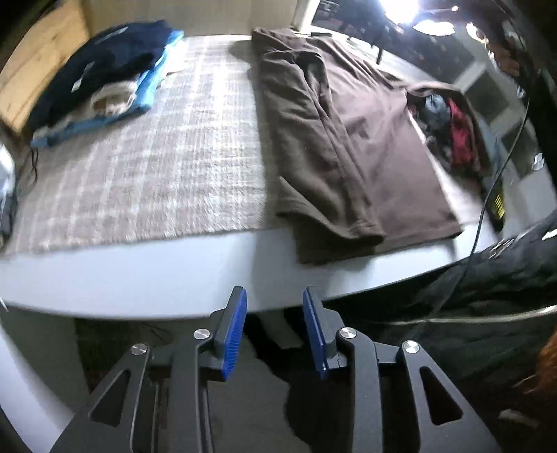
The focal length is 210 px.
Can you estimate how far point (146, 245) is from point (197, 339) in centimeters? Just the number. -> 14.3
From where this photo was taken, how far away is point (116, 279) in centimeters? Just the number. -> 15.4
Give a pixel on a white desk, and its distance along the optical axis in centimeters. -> (139, 275), 16.2 centimetres
